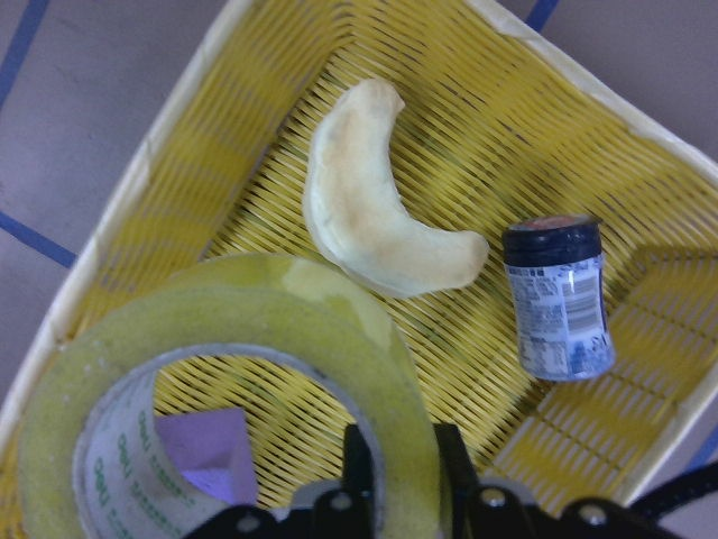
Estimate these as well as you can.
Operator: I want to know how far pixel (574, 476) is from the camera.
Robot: Approximately 10.9 inches.
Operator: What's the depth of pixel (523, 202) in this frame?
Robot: Approximately 11.6 inches.
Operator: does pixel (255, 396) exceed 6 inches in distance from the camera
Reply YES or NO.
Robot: YES.
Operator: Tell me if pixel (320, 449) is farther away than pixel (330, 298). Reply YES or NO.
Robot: YES.
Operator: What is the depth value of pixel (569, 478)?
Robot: Approximately 11.0 inches.
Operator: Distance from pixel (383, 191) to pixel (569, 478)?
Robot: Approximately 7.2 inches.
